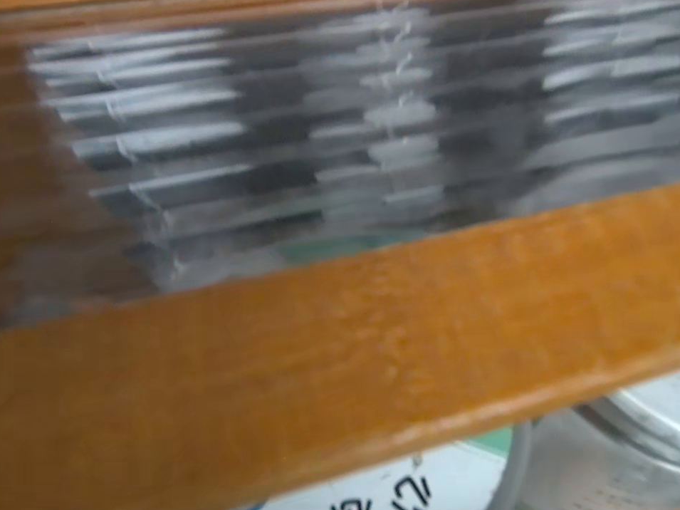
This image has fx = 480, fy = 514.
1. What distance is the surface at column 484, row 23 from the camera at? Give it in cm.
approximately 9.1cm
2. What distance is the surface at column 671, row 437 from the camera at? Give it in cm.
approximately 8.3cm
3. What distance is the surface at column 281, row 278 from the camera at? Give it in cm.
approximately 4.9cm
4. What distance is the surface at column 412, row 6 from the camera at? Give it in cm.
approximately 9.3cm
